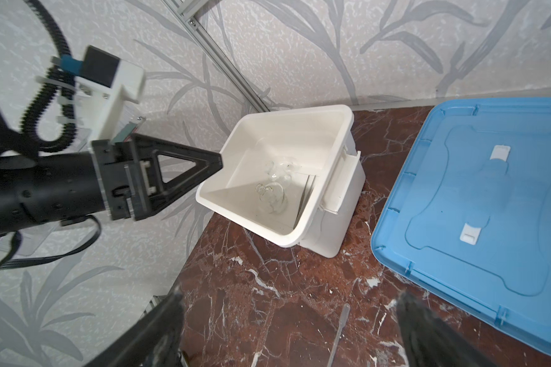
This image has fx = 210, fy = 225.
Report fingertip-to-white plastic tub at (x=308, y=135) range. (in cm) Distance is 39.2 cm.
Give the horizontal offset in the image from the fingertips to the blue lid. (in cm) Just about 29.4 cm right.
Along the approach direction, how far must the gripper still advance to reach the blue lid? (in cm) 18.2 cm ahead.
